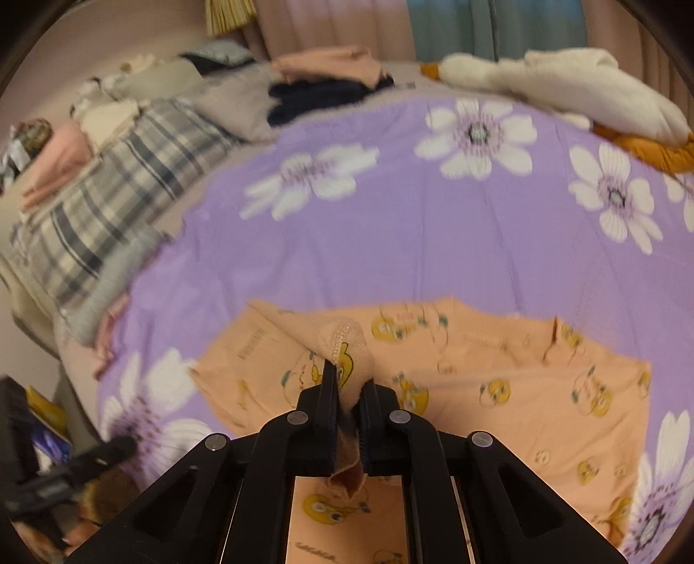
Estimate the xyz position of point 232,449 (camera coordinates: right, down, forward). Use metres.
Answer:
(-0.033, 0.044, 0.064)

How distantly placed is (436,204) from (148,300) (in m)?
0.44

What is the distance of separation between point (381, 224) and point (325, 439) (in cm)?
29.3

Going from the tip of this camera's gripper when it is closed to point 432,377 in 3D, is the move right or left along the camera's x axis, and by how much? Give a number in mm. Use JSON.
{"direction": "right", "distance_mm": 66}

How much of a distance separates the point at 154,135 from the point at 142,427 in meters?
0.71

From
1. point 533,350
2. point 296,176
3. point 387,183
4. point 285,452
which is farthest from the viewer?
point 296,176

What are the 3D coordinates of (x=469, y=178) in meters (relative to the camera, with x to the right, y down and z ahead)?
(0.190, -0.185, 0.352)

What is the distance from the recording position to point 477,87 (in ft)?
1.66

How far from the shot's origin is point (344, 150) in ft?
1.58

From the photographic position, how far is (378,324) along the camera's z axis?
23.9 centimetres

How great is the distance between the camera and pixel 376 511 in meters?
0.14

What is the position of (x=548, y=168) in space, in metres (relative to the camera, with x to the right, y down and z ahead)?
(0.343, -0.221, 0.320)

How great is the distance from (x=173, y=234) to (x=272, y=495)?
51.6cm

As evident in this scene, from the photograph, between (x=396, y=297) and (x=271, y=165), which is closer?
(x=396, y=297)

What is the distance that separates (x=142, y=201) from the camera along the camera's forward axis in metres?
0.48

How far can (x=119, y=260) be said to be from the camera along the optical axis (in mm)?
318

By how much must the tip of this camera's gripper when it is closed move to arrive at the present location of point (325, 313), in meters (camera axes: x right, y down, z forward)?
(-0.021, -0.022, 0.131)

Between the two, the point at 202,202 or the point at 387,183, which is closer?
the point at 387,183

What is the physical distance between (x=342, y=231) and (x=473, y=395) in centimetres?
24.5

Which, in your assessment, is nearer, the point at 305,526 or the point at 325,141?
the point at 305,526

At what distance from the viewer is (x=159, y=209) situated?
1.752 feet

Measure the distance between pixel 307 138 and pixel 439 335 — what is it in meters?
0.55

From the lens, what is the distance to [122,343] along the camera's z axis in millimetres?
295

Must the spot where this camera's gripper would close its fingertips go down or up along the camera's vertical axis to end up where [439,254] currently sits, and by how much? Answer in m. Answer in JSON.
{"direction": "up", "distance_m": 0.085}

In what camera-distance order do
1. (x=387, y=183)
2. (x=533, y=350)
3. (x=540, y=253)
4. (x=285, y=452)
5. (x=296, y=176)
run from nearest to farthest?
1. (x=285, y=452)
2. (x=533, y=350)
3. (x=540, y=253)
4. (x=387, y=183)
5. (x=296, y=176)

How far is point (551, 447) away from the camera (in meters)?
0.13

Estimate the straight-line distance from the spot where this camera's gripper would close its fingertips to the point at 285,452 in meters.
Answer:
0.07
